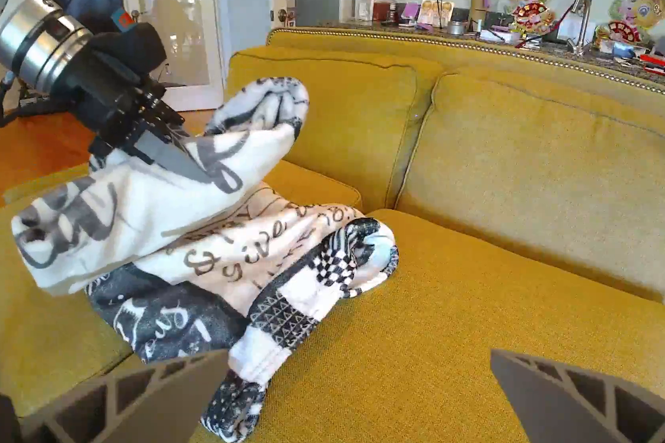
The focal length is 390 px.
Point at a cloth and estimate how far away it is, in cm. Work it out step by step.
Pixel: (97, 222)
Edges: (22, 258), (306, 111)
Apparent size = sqrt((306 - 22)^2 + (258 - 111)^2) = 320 px
Actual size ≈ 31.7 cm
Distance = focal length * actual size / apparent size = 390 * 31.7 / 320 = 38.6 cm
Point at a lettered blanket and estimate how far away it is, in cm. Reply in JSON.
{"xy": [252, 269], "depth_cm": 44.5}
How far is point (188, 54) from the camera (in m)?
3.476
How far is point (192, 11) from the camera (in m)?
3.239
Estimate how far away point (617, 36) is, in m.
1.746
